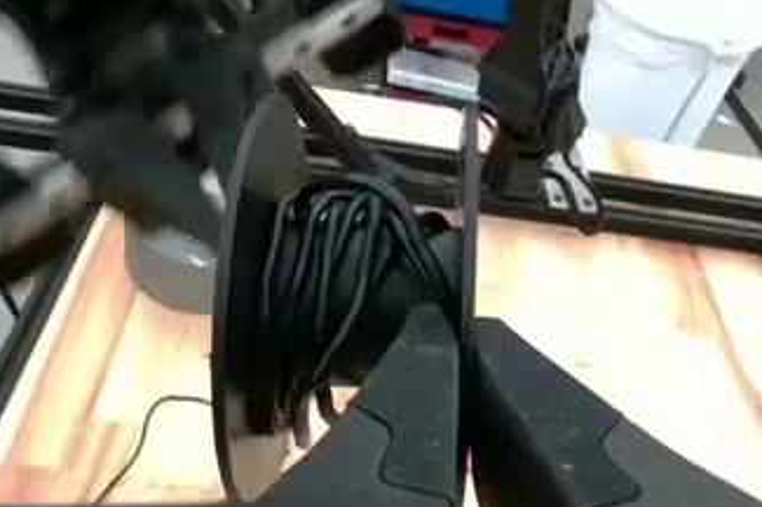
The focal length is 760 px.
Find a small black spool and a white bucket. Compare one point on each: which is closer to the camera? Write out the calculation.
Small black spool: pixel (270, 174), depth ≈ 12.7 cm
White bucket: pixel (685, 15), depth ≈ 176.1 cm
Comparison: 12.7 < 176.1
Answer: small black spool
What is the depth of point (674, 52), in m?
1.74
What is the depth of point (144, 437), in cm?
47.6
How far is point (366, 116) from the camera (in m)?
0.81
